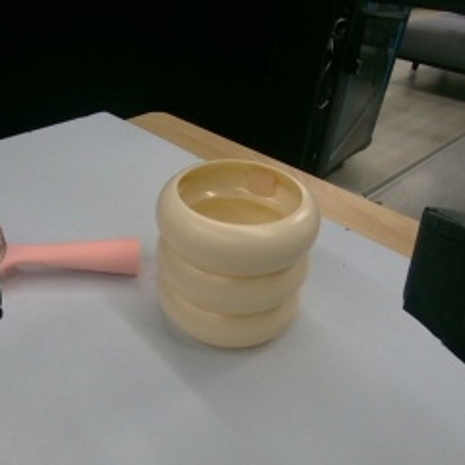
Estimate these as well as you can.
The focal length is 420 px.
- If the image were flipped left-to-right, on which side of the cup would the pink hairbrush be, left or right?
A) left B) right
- B)
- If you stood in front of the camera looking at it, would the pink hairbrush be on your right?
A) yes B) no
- A)
